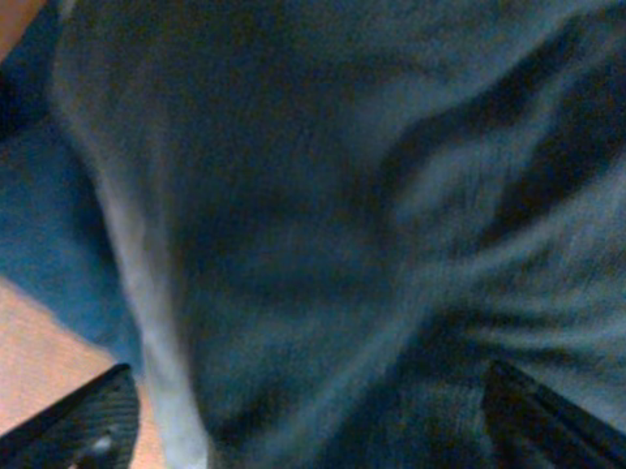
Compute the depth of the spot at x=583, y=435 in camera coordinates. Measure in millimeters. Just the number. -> 62
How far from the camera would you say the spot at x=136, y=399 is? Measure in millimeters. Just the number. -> 96
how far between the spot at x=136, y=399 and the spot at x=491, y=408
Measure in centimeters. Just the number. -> 7.9
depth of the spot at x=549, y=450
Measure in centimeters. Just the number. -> 7.0
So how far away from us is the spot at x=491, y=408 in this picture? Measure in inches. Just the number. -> 3.6
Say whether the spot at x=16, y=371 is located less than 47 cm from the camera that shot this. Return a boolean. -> true
